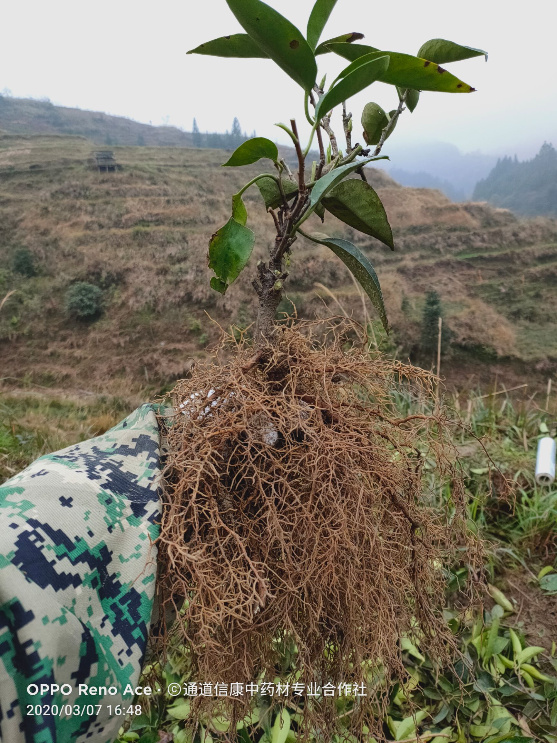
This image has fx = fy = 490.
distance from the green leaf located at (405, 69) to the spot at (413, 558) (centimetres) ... 40.1
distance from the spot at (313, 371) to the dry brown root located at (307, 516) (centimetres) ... 12.5
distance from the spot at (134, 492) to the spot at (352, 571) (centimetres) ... 18.6
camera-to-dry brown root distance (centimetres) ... 38.4
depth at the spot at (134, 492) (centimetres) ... 38.6
